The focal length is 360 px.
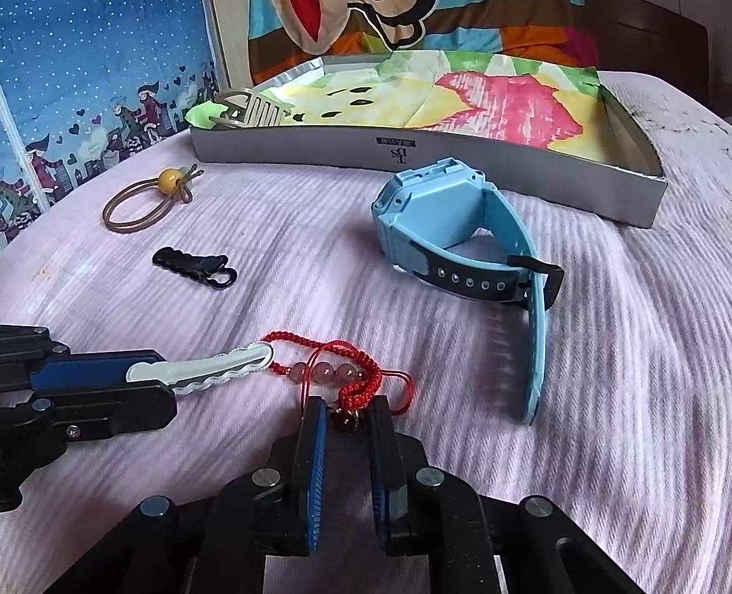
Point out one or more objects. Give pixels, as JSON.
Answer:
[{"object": "red bracelet", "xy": [337, 375]}]

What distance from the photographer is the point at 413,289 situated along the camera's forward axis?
14.7 centimetres

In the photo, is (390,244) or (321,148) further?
(321,148)

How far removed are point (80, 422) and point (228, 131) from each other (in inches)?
8.69

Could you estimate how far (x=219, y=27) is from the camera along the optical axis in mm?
981

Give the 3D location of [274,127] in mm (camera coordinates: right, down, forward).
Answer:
(-59, -114, 217)

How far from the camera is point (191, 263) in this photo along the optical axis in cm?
16.6

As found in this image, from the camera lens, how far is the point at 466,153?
185mm

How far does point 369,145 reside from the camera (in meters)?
0.205

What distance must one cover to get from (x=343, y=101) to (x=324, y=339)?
0.962 ft

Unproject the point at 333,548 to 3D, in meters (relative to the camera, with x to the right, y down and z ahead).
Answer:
(-0.008, 0.070, 0.083)

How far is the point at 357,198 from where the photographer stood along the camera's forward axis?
19.4cm

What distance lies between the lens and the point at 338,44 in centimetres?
104.9

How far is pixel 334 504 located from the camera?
0.094 metres

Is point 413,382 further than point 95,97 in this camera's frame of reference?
No

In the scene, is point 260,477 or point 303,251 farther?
point 303,251

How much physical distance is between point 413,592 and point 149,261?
0.194m

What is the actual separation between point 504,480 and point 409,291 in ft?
0.270
